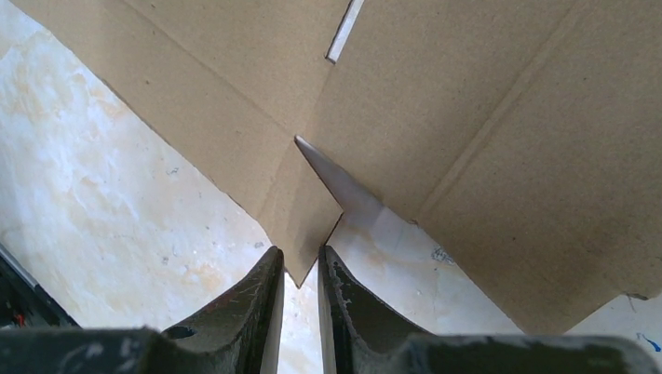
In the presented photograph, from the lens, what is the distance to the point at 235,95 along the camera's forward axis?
162 millimetres

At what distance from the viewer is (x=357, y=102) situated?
0.438 ft

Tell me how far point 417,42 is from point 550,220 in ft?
0.20

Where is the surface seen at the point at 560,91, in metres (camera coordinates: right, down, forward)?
(0.057, -0.024, 0.103)

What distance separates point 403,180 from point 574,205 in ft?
0.16

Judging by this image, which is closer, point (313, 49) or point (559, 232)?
point (559, 232)

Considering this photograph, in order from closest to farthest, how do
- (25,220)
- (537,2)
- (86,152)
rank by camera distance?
(537,2)
(86,152)
(25,220)

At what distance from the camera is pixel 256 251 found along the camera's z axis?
0.19 metres

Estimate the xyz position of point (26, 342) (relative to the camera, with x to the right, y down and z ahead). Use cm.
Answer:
(-2.5, 1.3, 3.2)

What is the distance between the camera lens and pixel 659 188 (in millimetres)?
100

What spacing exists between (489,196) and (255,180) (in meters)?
0.10

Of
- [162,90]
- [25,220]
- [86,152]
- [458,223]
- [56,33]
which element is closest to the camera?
[458,223]

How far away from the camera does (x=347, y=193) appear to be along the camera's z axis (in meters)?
0.15

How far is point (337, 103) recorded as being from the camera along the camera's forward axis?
13.8cm

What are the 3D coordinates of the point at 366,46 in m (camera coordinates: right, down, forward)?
(0.011, -0.043, 0.127)

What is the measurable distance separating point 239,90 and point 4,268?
42.7cm

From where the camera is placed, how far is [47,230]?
32.7cm

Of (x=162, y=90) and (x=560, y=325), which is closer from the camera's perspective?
(x=560, y=325)

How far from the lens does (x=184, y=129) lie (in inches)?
7.37

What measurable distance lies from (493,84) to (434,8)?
0.086 ft

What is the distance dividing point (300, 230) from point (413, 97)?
7.0 centimetres

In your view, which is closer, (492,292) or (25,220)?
(492,292)

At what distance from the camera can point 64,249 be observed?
0.32 meters
